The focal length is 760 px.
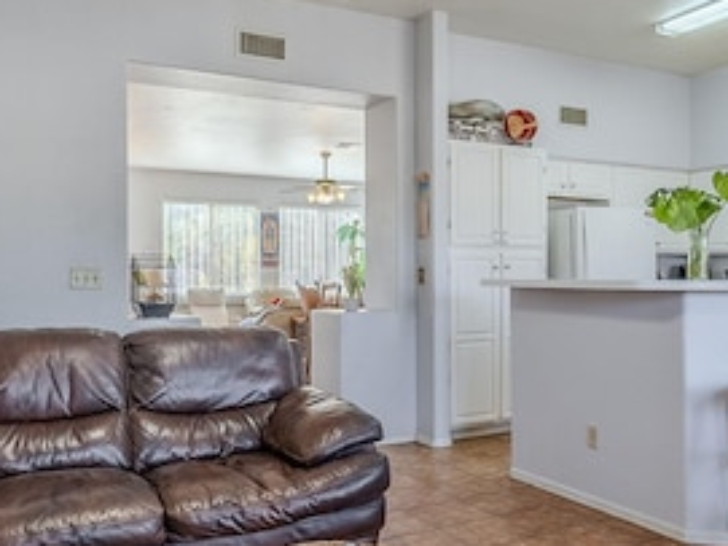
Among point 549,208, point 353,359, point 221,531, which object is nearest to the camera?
point 221,531

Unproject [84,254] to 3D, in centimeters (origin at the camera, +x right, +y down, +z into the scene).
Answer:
(-154, -11, 451)

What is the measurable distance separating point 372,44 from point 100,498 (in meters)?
3.66

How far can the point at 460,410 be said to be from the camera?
5370 mm

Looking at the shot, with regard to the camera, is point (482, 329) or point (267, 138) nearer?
point (482, 329)

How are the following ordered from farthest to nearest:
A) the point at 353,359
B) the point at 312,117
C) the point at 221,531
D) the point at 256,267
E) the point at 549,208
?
1. the point at 256,267
2. the point at 312,117
3. the point at 549,208
4. the point at 353,359
5. the point at 221,531

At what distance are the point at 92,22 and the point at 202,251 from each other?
7331mm

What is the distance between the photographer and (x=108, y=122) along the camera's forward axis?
4548mm

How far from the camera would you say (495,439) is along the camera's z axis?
544cm

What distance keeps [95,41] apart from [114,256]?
123 centimetres

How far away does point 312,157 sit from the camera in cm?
1020

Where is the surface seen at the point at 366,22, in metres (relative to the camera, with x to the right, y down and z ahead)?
(0.05, -1.73, 5.28)

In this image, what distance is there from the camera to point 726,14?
4901mm

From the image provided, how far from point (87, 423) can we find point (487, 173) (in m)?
3.34

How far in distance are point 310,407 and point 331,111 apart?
464 centimetres

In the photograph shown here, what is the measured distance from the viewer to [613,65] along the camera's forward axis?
627 cm

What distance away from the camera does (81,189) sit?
4.51 meters

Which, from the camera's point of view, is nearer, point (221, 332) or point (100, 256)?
point (221, 332)

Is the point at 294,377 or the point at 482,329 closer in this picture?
the point at 294,377

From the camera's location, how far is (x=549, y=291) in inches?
162

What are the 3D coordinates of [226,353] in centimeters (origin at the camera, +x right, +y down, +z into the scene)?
(-59, 36, 351)

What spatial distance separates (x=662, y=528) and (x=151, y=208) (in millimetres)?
9393

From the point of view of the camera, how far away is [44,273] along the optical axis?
4413 mm
